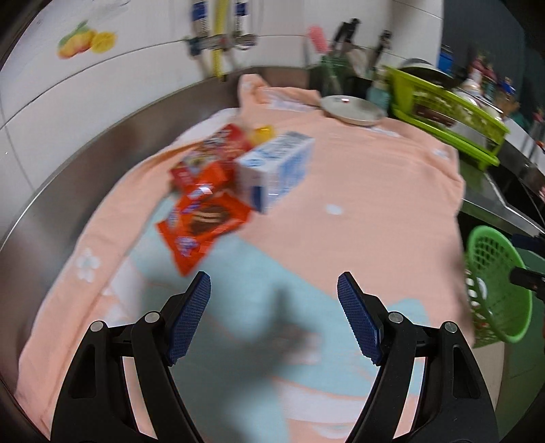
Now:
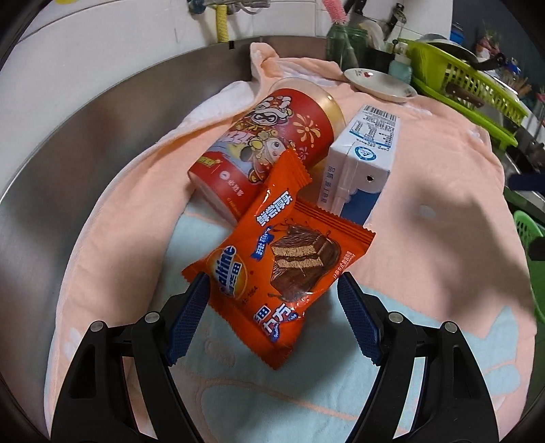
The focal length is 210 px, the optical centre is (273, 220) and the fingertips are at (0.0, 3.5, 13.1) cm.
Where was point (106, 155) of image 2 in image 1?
[125, 158]
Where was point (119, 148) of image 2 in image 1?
[134, 154]
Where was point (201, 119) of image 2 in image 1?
[188, 139]
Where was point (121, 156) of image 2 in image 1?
[134, 159]
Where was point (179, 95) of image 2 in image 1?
[177, 120]
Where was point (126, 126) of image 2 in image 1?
[139, 140]
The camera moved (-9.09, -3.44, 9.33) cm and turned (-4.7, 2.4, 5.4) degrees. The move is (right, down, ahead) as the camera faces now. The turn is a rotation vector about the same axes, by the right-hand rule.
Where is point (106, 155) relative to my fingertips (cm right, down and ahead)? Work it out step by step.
In image 1: (125, 158)
Lens distortion: too large to triangulate
Estimated depth ≈ 13.9 cm
Right of the camera ≈ -15.2 cm
Down from the camera ≈ -5.9 cm
Offset = (right, down, depth) - fingertips = (-15.2, -5.9, 13.9) - (0.0, 3.5, 13.1) = (-15.2, -9.4, 0.8) cm
Between the fingers? no
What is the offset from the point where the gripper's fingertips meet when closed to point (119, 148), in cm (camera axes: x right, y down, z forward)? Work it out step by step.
In image 1: (134, 154)
Lens distortion: too large to triangulate
Estimated depth ≈ 15.2 cm
Right of the camera ≈ -14.8 cm
Down from the camera ≈ -6.9 cm
Offset = (right, down, depth) - fingertips = (-14.8, -6.9, 15.2) - (0.0, 3.5, 13.1) = (-14.8, -10.4, 2.1) cm
Between the fingers? no
